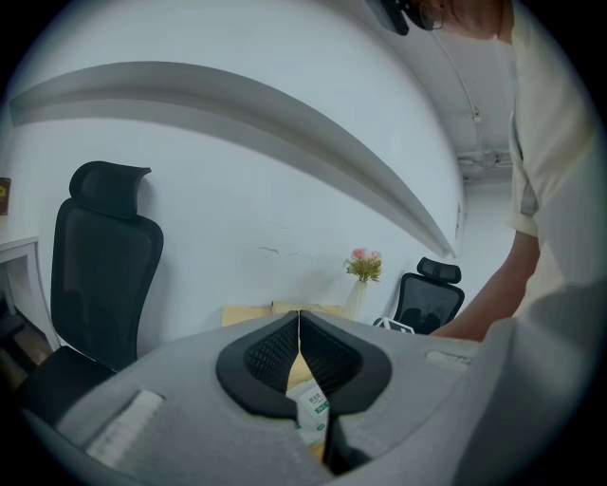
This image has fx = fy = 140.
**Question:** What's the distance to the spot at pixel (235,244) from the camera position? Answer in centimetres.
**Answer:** About 49.4 cm

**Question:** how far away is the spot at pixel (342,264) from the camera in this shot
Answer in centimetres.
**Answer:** About 73.3 cm

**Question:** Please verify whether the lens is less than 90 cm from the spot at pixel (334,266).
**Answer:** Yep

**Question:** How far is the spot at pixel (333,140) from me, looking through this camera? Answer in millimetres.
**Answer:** About 515 mm

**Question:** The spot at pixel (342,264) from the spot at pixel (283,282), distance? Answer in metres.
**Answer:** About 0.331 m

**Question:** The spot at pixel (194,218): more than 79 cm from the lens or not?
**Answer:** Nope

